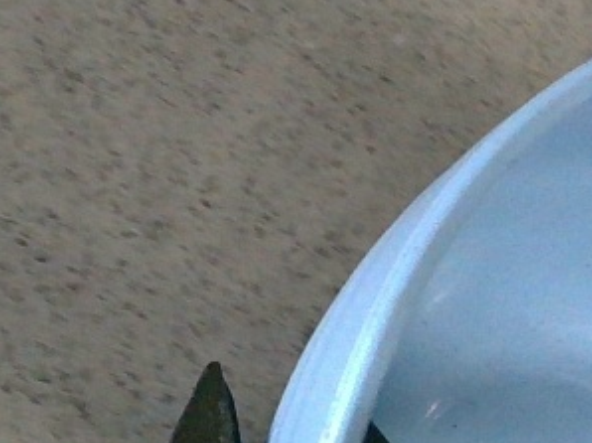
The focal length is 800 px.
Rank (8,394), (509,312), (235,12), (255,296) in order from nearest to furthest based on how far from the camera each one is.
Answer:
1. (509,312)
2. (8,394)
3. (255,296)
4. (235,12)

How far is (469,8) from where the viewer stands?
24.4 cm

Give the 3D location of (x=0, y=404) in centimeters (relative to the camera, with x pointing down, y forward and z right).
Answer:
(4.0, 16.8, -6.5)

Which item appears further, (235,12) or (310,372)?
(235,12)

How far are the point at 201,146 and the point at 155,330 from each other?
0.050 metres

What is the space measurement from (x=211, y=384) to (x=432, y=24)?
0.172 metres

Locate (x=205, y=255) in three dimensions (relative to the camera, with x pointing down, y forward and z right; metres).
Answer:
(0.008, 0.193, -0.022)

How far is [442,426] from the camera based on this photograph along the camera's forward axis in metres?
0.133

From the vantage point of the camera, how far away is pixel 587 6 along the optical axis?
25.8 centimetres

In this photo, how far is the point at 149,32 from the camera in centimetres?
21.0

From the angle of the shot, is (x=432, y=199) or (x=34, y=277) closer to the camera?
(x=432, y=199)

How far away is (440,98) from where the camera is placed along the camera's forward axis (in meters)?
0.230

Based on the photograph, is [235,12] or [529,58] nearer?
[235,12]

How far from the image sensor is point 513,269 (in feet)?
0.428

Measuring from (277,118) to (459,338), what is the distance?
98 mm

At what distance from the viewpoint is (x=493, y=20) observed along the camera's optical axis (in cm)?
24.5

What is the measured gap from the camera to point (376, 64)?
22.7 centimetres

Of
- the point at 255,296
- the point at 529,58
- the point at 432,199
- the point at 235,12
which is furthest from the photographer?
the point at 529,58

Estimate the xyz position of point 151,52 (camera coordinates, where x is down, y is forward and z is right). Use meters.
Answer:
(-0.045, 0.208, -0.038)

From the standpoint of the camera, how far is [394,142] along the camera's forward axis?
0.220m

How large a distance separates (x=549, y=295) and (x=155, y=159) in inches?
4.03

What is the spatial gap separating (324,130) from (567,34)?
88mm

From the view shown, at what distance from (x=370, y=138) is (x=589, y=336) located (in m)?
0.094
